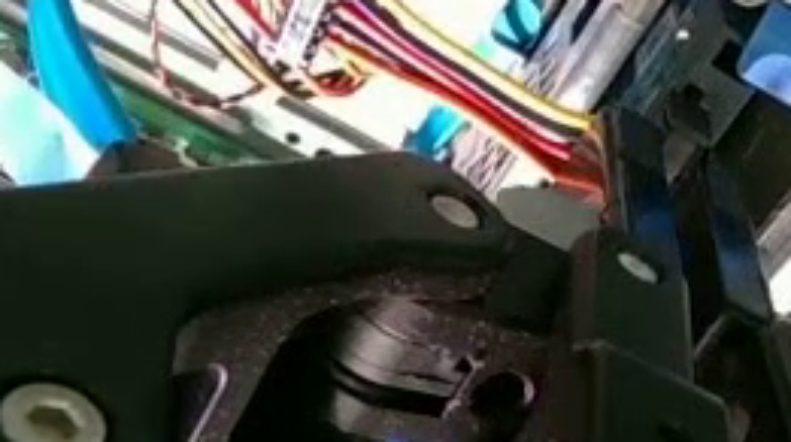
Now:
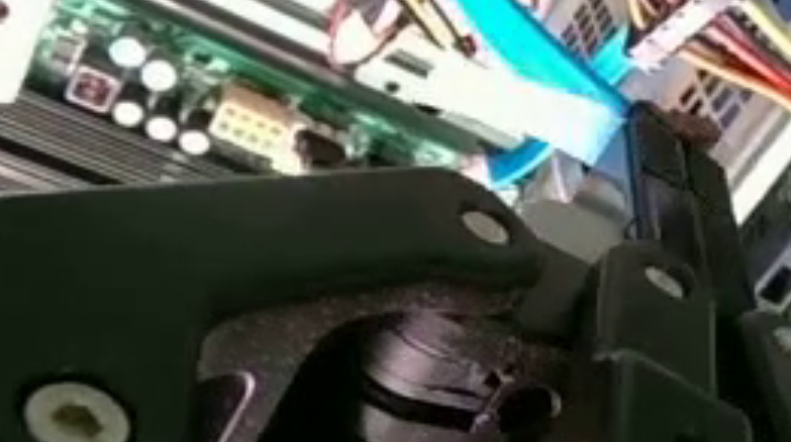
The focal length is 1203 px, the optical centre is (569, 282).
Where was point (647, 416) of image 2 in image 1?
on the gripper
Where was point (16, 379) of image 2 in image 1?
on the gripper
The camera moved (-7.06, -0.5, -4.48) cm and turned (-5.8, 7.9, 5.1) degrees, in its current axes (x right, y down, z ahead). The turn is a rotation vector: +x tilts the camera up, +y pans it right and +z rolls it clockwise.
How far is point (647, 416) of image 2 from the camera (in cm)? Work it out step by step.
In image 1: it moves with the camera, so can't triangulate
Estimated depth ≈ 9.4 cm
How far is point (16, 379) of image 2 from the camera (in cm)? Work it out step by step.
In image 1: it moves with the camera, so can't triangulate
Estimated depth ≈ 7.1 cm
